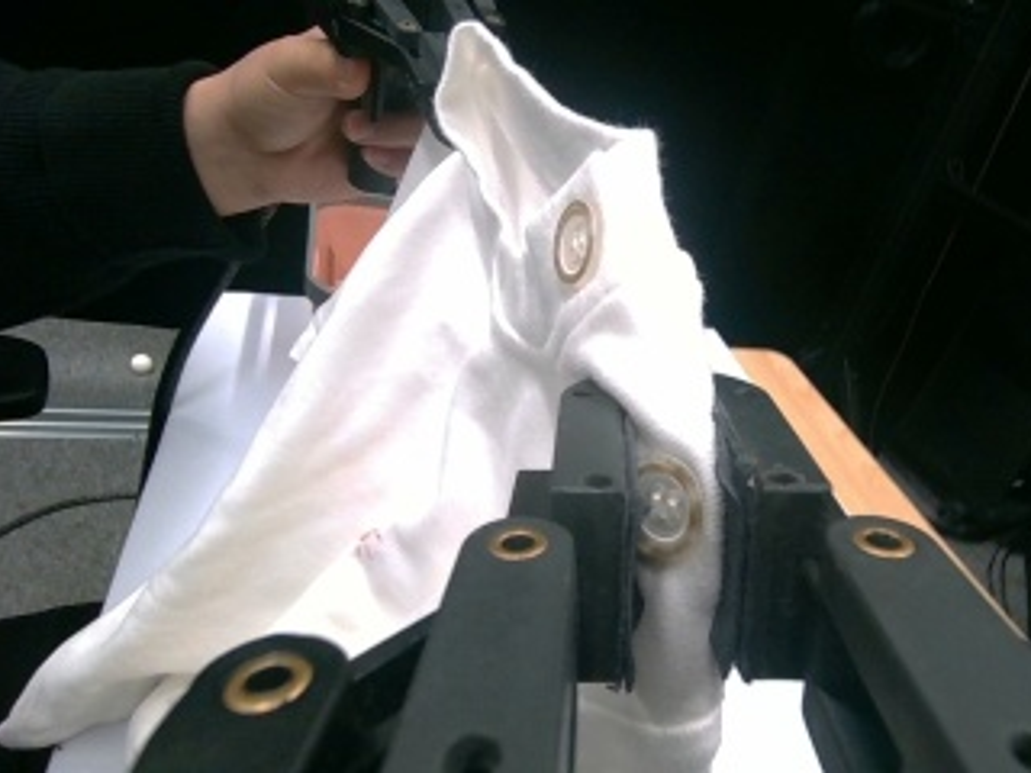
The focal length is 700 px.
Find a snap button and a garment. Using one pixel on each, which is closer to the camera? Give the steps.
Snap button: at (668, 491), depth ≈ 9.0 cm
Garment: at (59, 198), depth ≈ 34.3 cm
Compare the depths: 9.0 < 34.3
Closer: snap button
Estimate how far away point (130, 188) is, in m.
0.345
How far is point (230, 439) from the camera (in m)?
0.468
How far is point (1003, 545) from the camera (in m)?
1.690
